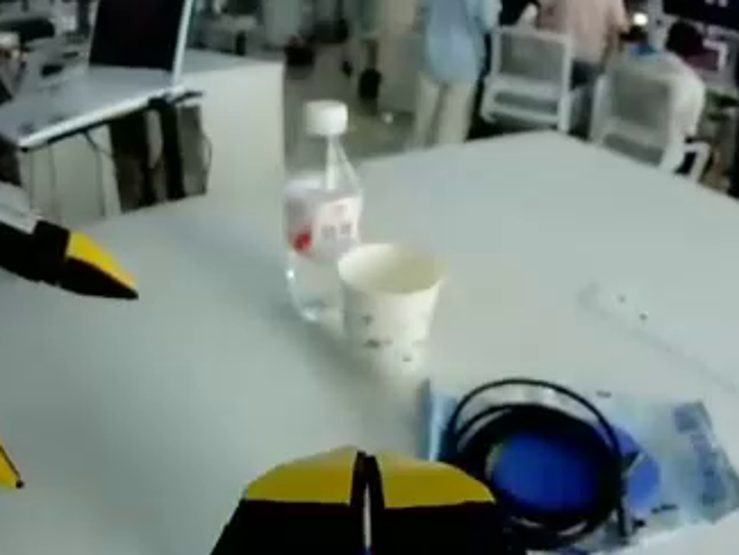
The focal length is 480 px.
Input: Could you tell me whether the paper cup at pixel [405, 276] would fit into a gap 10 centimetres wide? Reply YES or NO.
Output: YES
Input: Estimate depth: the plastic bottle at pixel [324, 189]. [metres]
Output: 0.343 metres
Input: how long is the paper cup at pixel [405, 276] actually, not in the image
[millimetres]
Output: 87 millimetres
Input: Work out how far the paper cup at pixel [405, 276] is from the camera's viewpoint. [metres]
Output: 0.341 metres
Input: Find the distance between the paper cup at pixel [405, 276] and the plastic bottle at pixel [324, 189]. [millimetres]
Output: 85 millimetres
